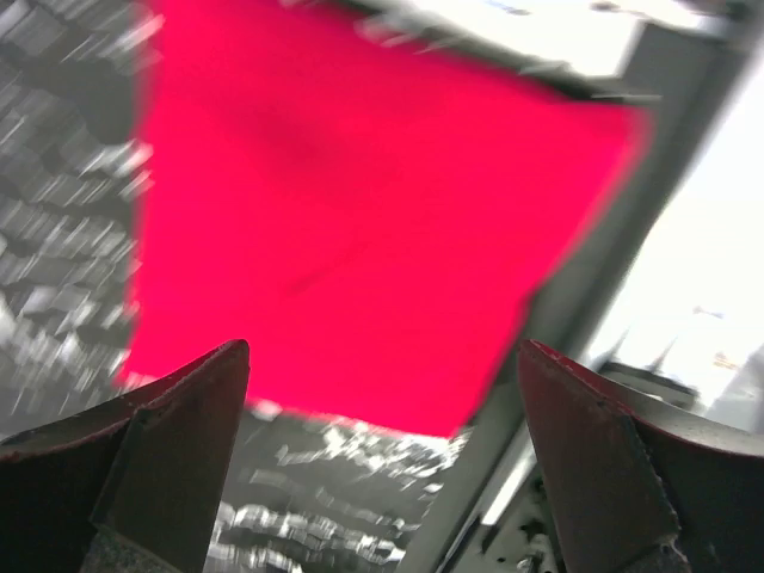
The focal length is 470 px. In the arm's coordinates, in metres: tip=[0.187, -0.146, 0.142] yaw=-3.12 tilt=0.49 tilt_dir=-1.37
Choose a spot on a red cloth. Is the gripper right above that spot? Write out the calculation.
Red cloth: at (362, 205)
Where the gripper would land: (403, 246)
Offset right in the image ≈ -0.022 m
Offset up in the image ≈ 0.022 m
Image right, in the arm's axes = (cos(yaw), sin(yaw)) = (cos(-3.12), sin(-3.12)) = (-1.000, -0.022)
Image up, in the arm's axes = (-sin(yaw), cos(yaw)) = (0.022, -1.000)
Move = offset right · image right + offset up · image up = -0.022 · (-1.000, -0.022) + 0.022 · (0.022, -1.000) = (0.022, -0.022) m
Goal = tip + move = (0.187, -0.146) + (0.022, -0.022) = (0.209, -0.168) m
Distance to move = √(0.022² + (-0.022)²) = 0.031 m
Lined up (within 0.02 m)? 0.031 ≥ 0.02, so no
